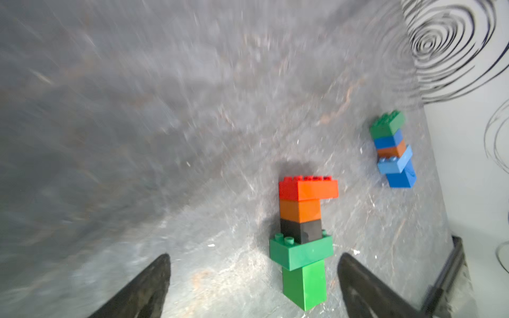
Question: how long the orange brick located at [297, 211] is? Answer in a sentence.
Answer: It's about 4 cm long.

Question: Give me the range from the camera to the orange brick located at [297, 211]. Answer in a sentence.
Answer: It's about 18 cm away.

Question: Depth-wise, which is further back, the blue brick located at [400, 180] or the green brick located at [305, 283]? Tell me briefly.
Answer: The blue brick.

